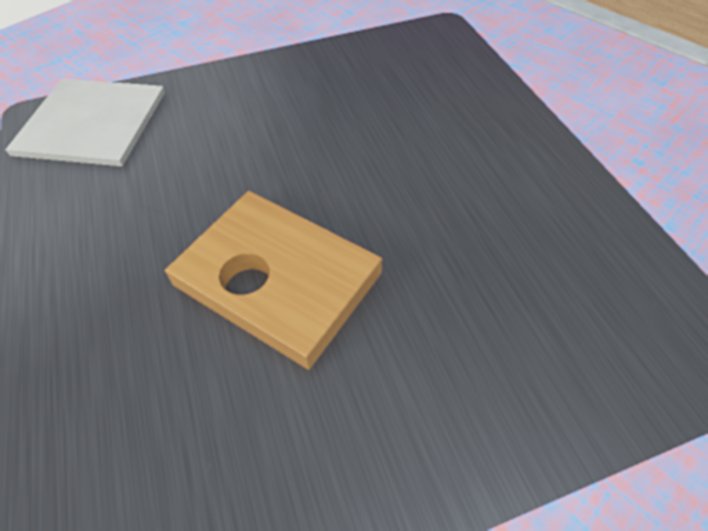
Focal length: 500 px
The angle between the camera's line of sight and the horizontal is 55 degrees.
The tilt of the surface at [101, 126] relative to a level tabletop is 0 degrees.
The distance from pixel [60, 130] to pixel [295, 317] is 22 cm.
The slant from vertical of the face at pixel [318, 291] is 90 degrees.
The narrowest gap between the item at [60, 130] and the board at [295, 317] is 9 cm.
